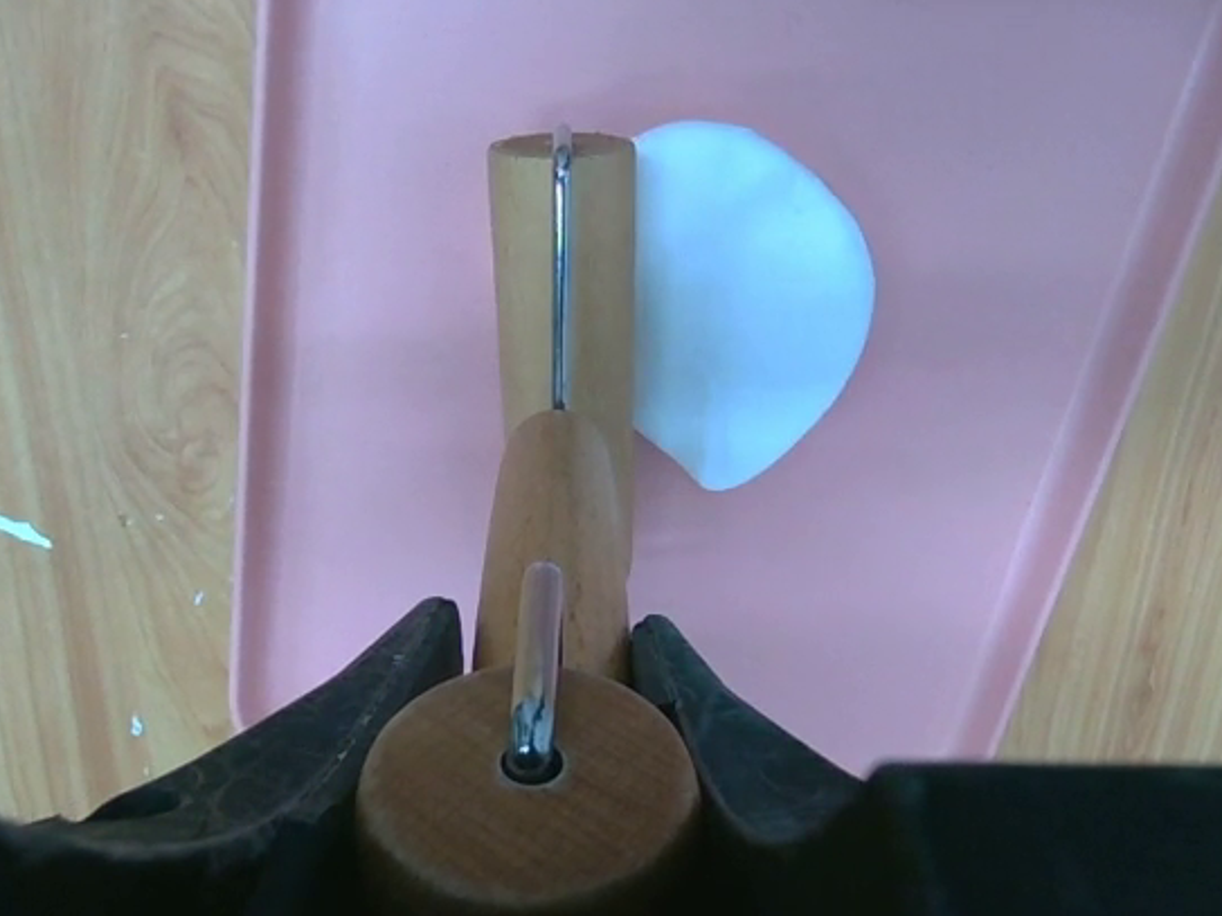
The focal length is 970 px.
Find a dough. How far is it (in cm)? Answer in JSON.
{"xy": [752, 248], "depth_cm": 23.2}
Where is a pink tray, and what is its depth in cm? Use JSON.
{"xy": [1009, 113], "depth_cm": 22.9}
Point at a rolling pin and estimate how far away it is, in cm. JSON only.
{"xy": [527, 784], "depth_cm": 8.7}
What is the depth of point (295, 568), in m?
0.259
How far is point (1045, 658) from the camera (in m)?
0.291
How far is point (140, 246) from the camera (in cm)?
22.5
